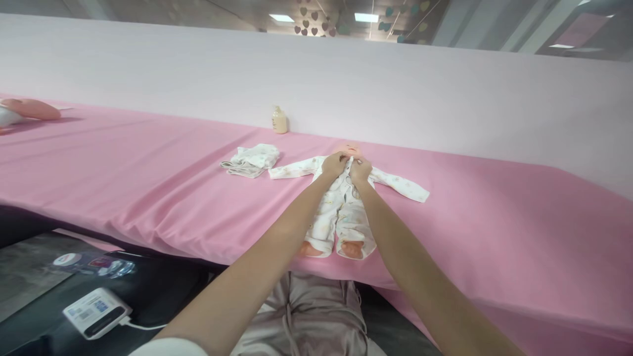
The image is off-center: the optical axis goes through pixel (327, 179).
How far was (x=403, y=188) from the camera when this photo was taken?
0.49 m

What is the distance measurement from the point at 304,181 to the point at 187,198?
12.22 inches

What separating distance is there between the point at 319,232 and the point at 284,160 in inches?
16.88

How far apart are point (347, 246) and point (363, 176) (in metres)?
0.21

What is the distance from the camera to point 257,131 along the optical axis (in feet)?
2.84

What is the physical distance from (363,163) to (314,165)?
0.557 feet

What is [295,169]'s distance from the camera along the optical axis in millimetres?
508

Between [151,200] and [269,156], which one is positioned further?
[269,156]

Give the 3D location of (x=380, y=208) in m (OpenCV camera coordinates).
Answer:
(0.102, 0.076, 0.299)

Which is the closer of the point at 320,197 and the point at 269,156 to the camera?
the point at 320,197

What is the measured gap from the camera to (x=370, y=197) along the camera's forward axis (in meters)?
0.33

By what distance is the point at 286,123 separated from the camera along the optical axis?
0.85 meters

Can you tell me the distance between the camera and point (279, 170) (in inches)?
20.04

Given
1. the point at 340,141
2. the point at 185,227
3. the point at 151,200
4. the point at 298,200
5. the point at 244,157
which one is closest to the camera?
the point at 298,200

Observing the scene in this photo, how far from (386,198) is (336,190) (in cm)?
17.8

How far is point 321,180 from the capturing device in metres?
0.36

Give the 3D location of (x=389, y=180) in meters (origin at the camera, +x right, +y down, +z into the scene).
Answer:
(0.194, 0.006, 0.484)

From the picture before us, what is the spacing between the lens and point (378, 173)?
0.48m

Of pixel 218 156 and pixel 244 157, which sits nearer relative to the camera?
pixel 244 157

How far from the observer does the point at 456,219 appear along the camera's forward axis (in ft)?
1.37

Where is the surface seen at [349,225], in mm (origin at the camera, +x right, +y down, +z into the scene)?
(44, 125, 314)

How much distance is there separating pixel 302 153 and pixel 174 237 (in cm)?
52.8

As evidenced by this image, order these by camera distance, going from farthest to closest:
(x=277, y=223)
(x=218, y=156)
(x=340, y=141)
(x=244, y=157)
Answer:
(x=340, y=141), (x=218, y=156), (x=244, y=157), (x=277, y=223)
